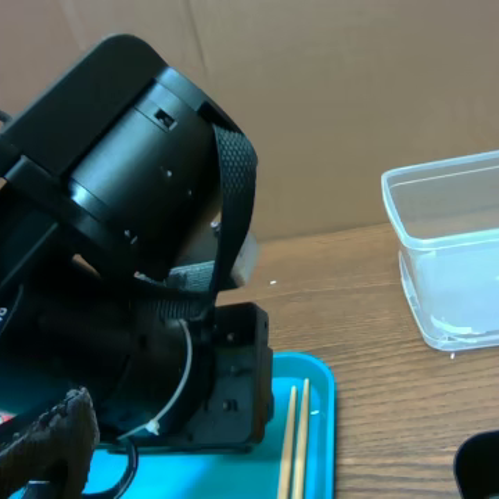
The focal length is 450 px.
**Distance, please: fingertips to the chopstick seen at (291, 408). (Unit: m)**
0.265 m.

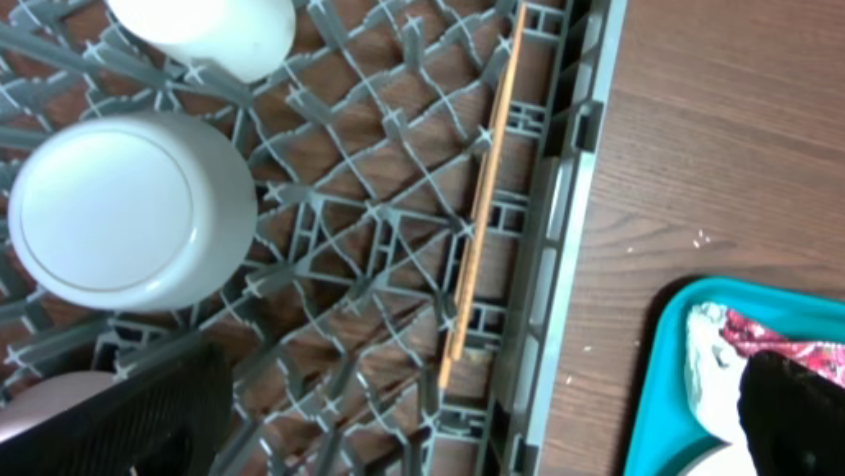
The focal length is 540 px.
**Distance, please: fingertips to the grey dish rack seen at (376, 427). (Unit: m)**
0.310 m.

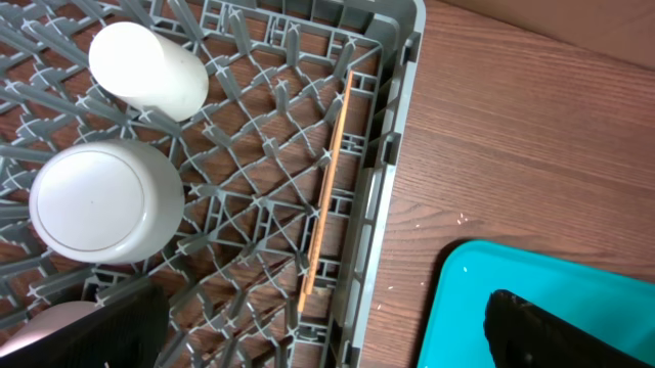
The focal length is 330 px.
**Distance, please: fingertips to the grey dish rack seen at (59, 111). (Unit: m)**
0.358 m.

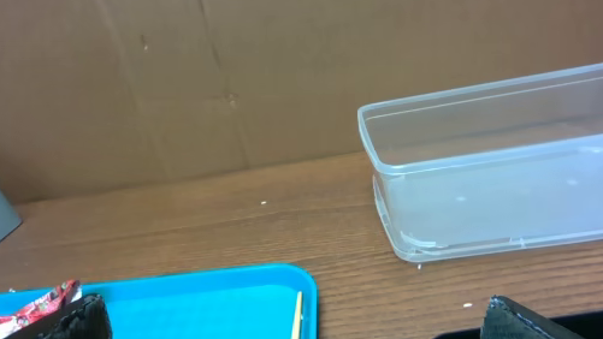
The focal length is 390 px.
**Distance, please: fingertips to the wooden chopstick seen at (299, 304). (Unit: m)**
0.264 m.

